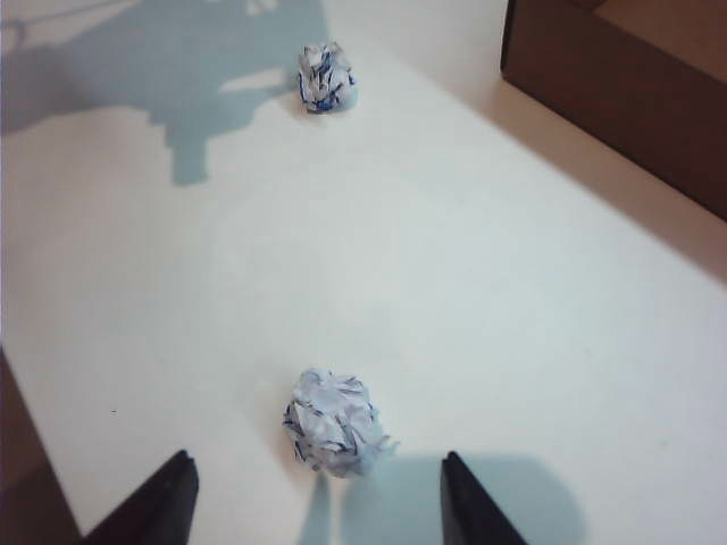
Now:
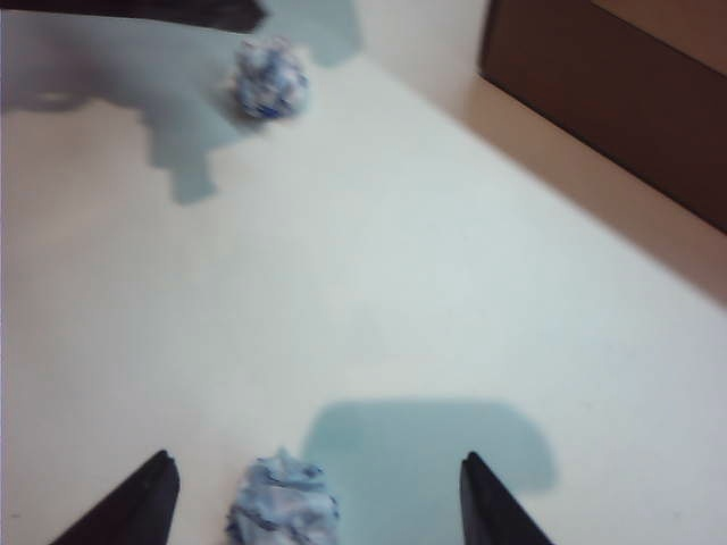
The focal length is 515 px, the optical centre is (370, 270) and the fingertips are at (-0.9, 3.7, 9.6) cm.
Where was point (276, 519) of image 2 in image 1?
[324, 410]
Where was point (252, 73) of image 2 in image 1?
[310, 71]
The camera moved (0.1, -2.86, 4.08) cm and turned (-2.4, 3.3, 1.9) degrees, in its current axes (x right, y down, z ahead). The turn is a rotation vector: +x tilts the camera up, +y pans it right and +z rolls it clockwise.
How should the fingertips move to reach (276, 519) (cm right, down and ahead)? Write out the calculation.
Same point in image 1: (324, 410)
Lens distortion: small
Corrected for the turn = (324, 410) rotated by (2.4, -3.3, -1.9) degrees = (299, 390)
Disparity in y = 390 - 519 = -129 px
Pixels from centre = 390 - 270 = 120 px
Depth = (focal length · move down - pixels from centre · move ahead) / disparity = (515 · (-2.86) - 120 · 4.08) / (-129) = (-1472.9 - 489.6) / (-129) = -1962.5 / (-129) = 15.2 cm
Right of the camera = (x - centre x) · depth / focal length = (276 - 370) · 15.2 / 515 = -2.8 cm
Down from the camera = (y - centre y) · depth / focal length = (519 - 270) · 15.2 / 515 = 7.3 cm
From the fingertips = (right, down, depth) - fingertips = (-2.8, 7.3, 15.2) - (-0.9, 3.7, 9.6) = (-1.9, 3.6, 5.6) cm
Between the fingers? no
